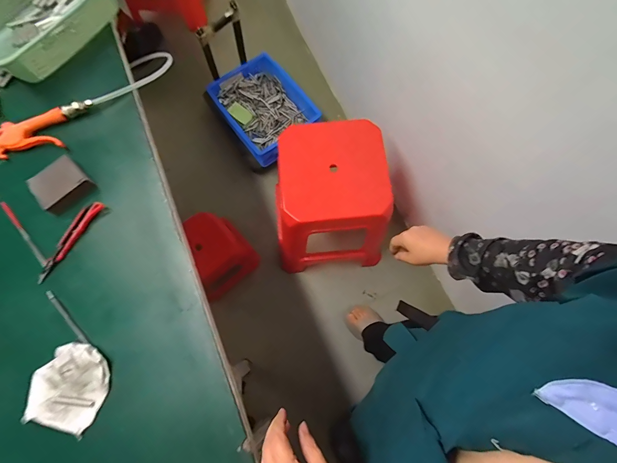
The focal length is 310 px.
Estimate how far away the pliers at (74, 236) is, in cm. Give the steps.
Edges: (102, 203), (37, 283)
Real span parallel to the image plane ≈ 17.0 cm
Span in pixels = √((102 − 37)² + (283 − 203)²) = 103 px
Depth = focal length × real span / span in pixels = 310 × 17.0 / 103 = 51.2 cm
